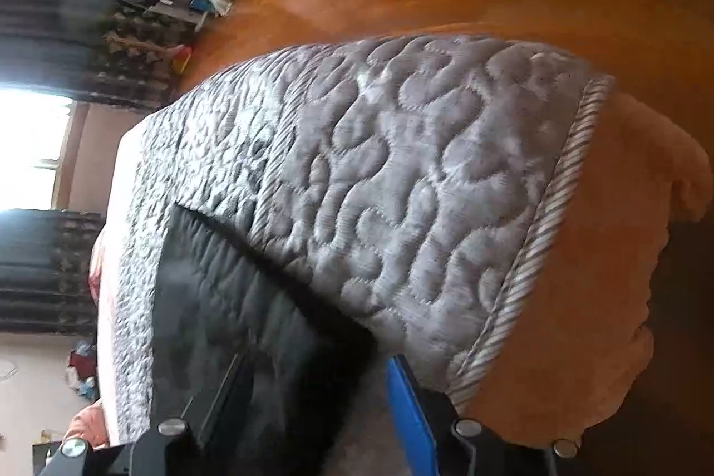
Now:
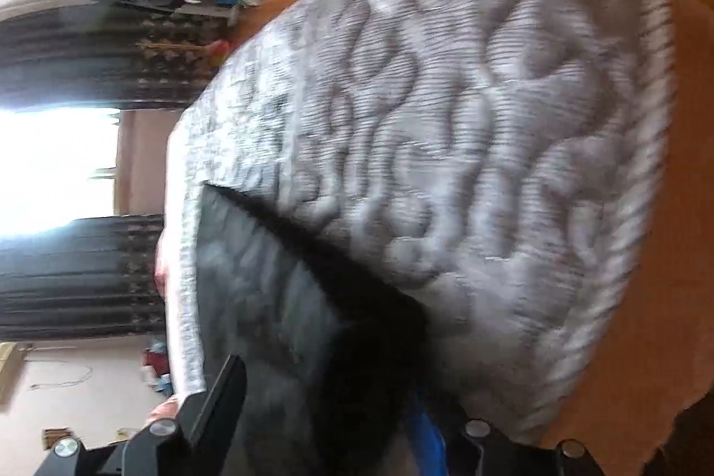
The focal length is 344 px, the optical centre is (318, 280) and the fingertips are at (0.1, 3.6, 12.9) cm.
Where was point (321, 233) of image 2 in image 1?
[288, 266]
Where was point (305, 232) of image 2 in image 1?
[275, 265]
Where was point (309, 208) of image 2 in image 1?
[278, 244]
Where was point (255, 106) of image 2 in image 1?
[232, 140]
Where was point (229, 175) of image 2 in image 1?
[196, 197]
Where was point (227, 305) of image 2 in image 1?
[199, 319]
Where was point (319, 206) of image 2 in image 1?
[287, 244]
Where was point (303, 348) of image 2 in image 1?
[284, 363]
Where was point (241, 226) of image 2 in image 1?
[220, 252]
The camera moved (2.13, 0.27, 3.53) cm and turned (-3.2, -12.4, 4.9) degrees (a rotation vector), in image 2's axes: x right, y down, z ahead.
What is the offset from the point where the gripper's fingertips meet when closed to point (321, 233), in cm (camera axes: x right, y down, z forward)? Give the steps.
In image 1: (288, 266)
Lens distortion: small
Without the rotation = (288, 266) rotated by (3.2, 12.4, -4.9) degrees = (361, 246)
Disparity in x = 361 - 321 = 40 px
Pixels from centre = 361 - 318 = 43 px
Depth = (focal length * move right - pixels from centre * move ahead) / disparity = (344 * 2.13 - 43 * 3.53) / 40 = (732.72 - 151.79) / 40 = 580.93 / 40 = 14.5 cm
Right of the camera = (x - centre x) * depth / focal length = (321 - 318) * 14.5 / 344 = 0.1 cm
Down from the camera = (y - centre y) * depth / focal length = (233 - 280) * 14.5 / 344 = -2.0 cm
Offset = (right, down, depth) - fingertips = (0.1, -2.0, 14.5) - (0.1, 3.6, 12.9) = (0.0, -5.6, 1.6) cm
Is that point where the fingertips would close? no
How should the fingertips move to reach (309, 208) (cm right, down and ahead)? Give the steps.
In image 1: (278, 244)
Lens distortion: small
Without the rotation = (278, 244) rotated by (3.2, 12.4, -4.9) degrees = (349, 225)
Disparity in x = 349 - 309 = 40 px
Pixels from centre = 349 - 318 = 31 px
Depth = (focal length * move right - pixels from centre * move ahead) / disparity = (344 * 2.13 - 31 * 3.53) / 40 = (732.72 - 109.43) / 40 = 623.29 / 40 = 15.6 cm
Right of the camera = (x - centre x) * depth / focal length = (309 - 318) * 15.6 / 344 = -0.4 cm
Down from the camera = (y - centre y) * depth / focal length = (208 - 280) * 15.6 / 344 = -3.3 cm
Offset = (right, down, depth) - fingertips = (-0.4, -3.3, 15.6) - (0.1, 3.6, 12.9) = (-0.5, -6.9, 2.7) cm
Is that point where the fingertips would close? no
